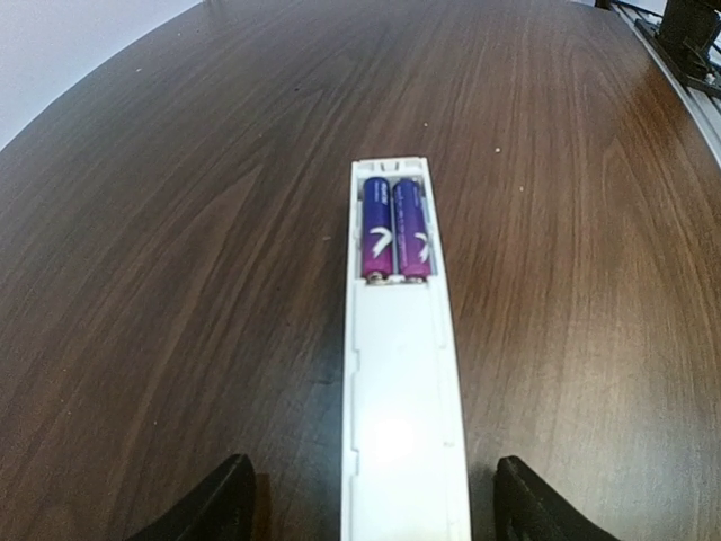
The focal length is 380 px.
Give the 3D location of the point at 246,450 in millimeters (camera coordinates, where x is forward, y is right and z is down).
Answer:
(106, -39, 52)

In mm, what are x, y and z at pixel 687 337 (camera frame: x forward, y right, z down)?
(111, 123, 22)

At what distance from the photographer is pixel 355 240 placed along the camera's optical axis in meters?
0.121

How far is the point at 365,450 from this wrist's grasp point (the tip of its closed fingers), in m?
0.017

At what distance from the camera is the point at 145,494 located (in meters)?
0.097

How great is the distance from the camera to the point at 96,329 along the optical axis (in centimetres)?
13.6

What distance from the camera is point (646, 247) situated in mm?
137

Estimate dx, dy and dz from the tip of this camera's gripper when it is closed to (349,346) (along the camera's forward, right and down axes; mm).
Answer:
(7, -7, -36)

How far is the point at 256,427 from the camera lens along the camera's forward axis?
0.361 ft

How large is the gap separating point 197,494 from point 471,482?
0.239 ft

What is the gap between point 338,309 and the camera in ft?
0.435

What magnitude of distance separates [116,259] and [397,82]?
199 mm

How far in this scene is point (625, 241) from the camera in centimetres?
13.9

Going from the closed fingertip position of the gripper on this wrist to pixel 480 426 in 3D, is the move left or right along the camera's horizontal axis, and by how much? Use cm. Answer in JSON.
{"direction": "right", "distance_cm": 3.2}

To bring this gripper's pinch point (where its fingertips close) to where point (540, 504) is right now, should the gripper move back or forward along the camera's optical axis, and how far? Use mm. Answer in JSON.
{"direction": "back", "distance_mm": 28}

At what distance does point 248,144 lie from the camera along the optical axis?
0.651 feet

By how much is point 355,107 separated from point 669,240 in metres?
0.185

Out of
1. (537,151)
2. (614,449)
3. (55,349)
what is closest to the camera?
(614,449)

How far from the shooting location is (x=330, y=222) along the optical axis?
157 mm

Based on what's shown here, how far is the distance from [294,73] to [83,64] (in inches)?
16.57

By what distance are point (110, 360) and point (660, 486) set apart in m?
0.205

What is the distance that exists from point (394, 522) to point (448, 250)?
10.0 centimetres

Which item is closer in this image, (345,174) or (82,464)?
(82,464)

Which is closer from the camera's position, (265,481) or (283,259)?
(265,481)

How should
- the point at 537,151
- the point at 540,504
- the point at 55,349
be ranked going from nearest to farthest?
the point at 540,504 < the point at 55,349 < the point at 537,151

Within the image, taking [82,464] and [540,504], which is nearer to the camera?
[540,504]

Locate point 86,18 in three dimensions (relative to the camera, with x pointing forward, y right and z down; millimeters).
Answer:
(359, -421, -390)
